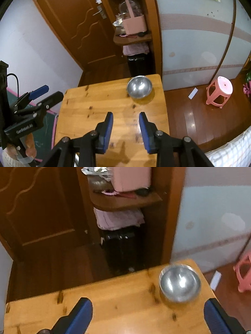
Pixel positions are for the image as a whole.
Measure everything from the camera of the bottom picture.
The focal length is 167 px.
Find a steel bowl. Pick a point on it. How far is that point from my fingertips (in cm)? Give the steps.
Where the fingertips would meet: at (145, 299), depth ≈ 13.1 cm
Steel bowl: at (180, 284), depth ≈ 44.3 cm
Forward = object depth - fingertip depth = 44.3 - 13.1 = 31.2 cm
Right of the fingertips ≈ 9.3 cm
Down from the fingertips ≈ 4.2 cm
Distance = √(forward² + right² + down²) = √(31.2² + 9.3² + 4.2²) = 32.8 cm
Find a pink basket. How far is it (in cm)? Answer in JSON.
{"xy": [132, 174], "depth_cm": 68.1}
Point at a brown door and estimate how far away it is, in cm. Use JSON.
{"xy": [23, 181], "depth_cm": 85.0}
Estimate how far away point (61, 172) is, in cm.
94.1
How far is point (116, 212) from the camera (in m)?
1.009
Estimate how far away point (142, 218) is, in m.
1.012
